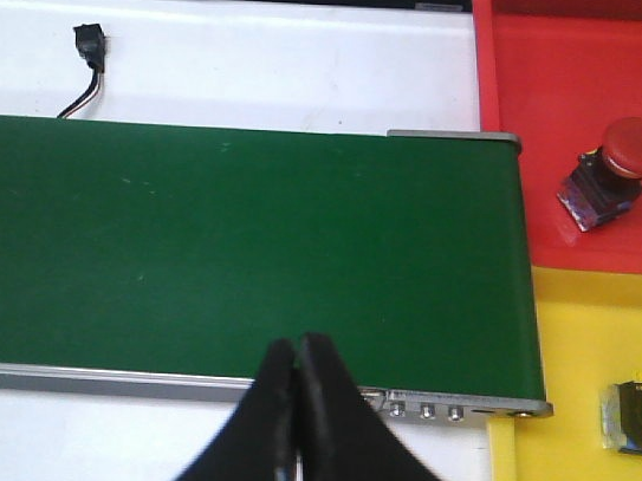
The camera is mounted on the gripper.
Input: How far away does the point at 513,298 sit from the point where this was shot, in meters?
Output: About 0.310 m.
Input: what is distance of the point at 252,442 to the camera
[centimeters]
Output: About 7.7 cm.
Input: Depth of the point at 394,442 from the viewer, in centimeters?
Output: About 7.8 cm.
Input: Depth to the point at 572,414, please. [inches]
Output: About 13.8 in.
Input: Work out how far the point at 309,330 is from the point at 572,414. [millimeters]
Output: About 169 mm.
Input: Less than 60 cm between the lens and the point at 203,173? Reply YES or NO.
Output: YES.
